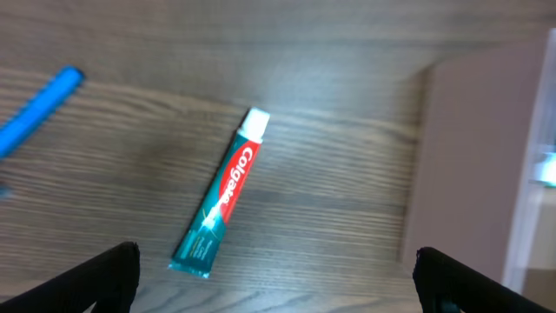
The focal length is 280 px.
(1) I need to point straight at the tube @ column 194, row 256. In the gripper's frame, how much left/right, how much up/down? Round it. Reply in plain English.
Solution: You'd move 7 centimetres to the left and 10 centimetres down.
